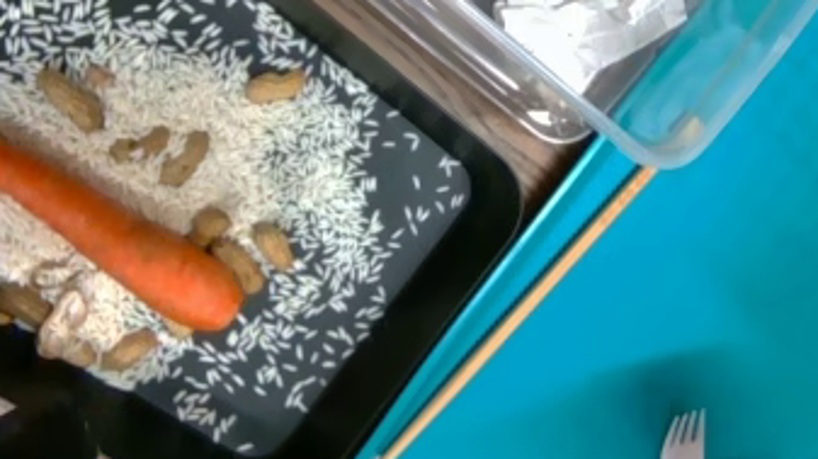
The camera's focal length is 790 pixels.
Measured left/right from the fingertips, the carrot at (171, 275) sits 11.6 cm left.
The side offset from the fingertips to the fork works out to 11.4 cm right.
The lateral shift required before the jaws line up with the thin wooden stick is 4.1 cm right.
Along where the gripper points, the separation between its tips and the fork is 23.5 cm.
The axial distance from the jaws to the thin wooden stick is 24.8 cm.
